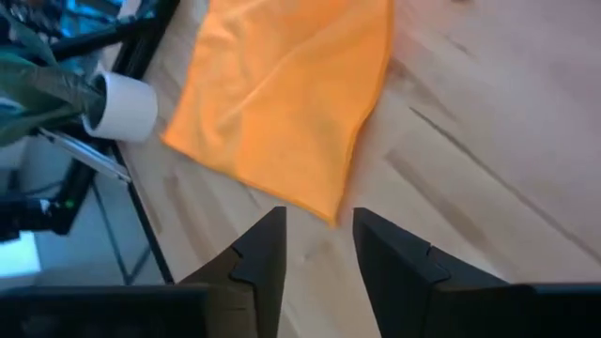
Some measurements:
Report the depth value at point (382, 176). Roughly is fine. around 25 cm
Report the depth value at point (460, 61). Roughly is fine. around 23 cm
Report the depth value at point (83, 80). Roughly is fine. around 42 cm
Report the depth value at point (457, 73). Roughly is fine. around 23 cm
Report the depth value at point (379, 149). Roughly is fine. around 26 cm
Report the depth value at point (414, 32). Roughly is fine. around 25 cm
